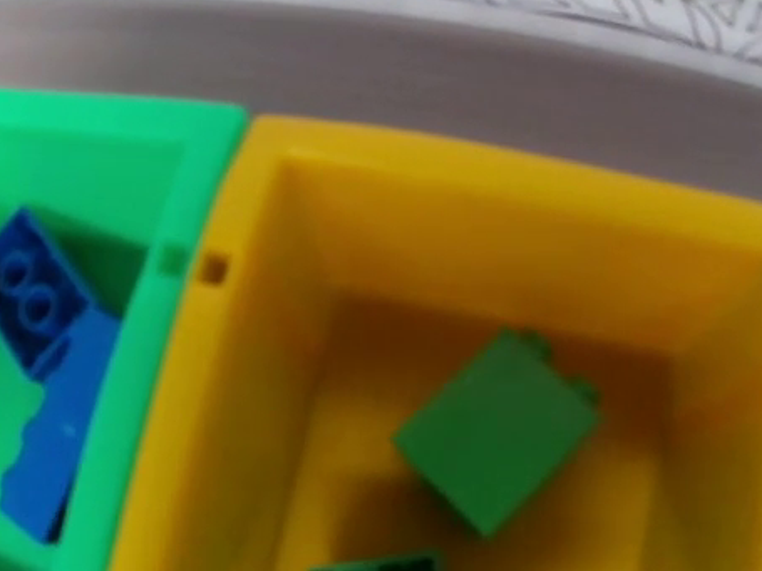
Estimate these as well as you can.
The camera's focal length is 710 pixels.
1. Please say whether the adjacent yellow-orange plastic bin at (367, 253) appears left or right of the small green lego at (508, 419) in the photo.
Left
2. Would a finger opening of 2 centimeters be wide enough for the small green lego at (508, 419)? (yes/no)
No
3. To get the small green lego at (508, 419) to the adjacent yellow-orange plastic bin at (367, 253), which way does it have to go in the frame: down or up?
Up
